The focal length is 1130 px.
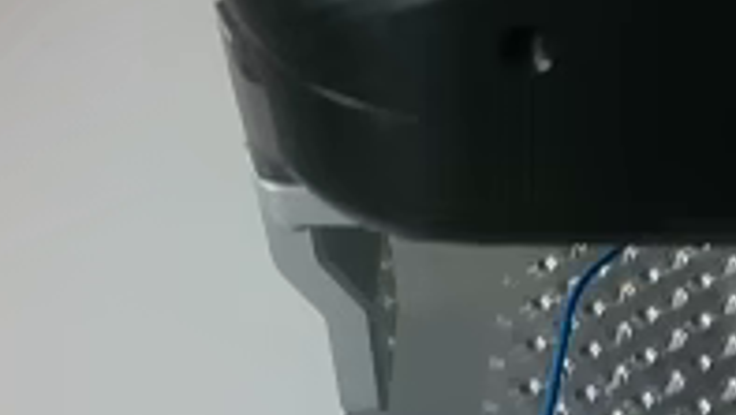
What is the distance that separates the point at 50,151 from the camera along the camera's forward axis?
0.531 meters

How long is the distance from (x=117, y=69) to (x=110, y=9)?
0.165 ft

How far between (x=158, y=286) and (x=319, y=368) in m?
0.081

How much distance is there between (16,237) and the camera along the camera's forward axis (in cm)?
49.3

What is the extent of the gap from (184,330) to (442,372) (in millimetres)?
106

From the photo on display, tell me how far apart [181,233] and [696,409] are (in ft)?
0.735

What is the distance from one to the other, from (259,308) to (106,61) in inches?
7.25

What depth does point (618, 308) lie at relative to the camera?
1.366 ft

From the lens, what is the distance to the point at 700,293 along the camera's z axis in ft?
1.373

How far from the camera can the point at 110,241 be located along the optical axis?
0.485 metres

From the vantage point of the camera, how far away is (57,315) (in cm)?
45.7

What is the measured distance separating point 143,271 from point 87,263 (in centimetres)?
2.4

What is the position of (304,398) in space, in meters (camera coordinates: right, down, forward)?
(-0.023, 0.070, 0.417)

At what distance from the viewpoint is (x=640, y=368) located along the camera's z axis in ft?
1.298

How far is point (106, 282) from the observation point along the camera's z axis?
46.9cm

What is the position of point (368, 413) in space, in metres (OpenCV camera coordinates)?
(0.000, 0.071, 0.391)

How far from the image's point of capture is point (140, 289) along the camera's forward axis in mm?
464

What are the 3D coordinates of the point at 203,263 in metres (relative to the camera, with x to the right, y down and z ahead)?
(-0.066, 0.023, 0.471)
